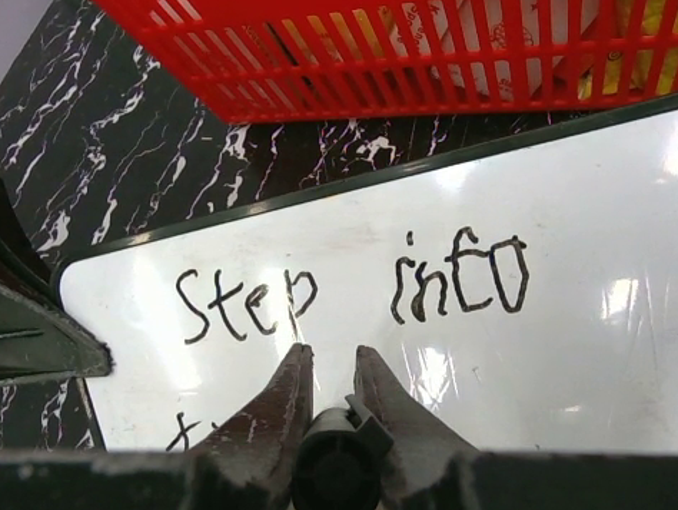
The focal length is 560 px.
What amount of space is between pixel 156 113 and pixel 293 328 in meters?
0.38

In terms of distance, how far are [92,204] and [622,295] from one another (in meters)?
0.46

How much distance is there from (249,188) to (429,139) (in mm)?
145

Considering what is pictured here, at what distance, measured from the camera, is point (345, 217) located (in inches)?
8.79

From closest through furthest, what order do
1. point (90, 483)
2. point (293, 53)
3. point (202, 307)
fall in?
point (90, 483), point (202, 307), point (293, 53)

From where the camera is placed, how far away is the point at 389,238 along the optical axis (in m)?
0.22

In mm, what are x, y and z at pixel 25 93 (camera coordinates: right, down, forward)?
(-361, -185, 655)

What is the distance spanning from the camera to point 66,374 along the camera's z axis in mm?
261

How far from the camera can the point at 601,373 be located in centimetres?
20.1

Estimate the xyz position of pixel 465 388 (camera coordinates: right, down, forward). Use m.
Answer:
(0.050, 0.052, 0.216)

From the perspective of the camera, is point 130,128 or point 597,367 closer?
point 597,367

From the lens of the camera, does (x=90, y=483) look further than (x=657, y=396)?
No

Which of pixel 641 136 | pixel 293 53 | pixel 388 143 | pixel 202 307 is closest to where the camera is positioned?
pixel 641 136

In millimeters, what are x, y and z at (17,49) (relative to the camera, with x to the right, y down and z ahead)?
(-404, -257, 719)

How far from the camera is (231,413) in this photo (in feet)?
0.81

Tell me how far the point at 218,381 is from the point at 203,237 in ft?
0.21

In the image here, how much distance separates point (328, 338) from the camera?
23.1 centimetres

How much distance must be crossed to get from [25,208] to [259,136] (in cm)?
25.6

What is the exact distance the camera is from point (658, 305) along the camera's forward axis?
0.19 metres

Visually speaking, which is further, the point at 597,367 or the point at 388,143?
the point at 388,143

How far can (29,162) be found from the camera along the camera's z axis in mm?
584

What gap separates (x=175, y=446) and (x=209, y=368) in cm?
4.5

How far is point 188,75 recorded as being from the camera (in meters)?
0.42
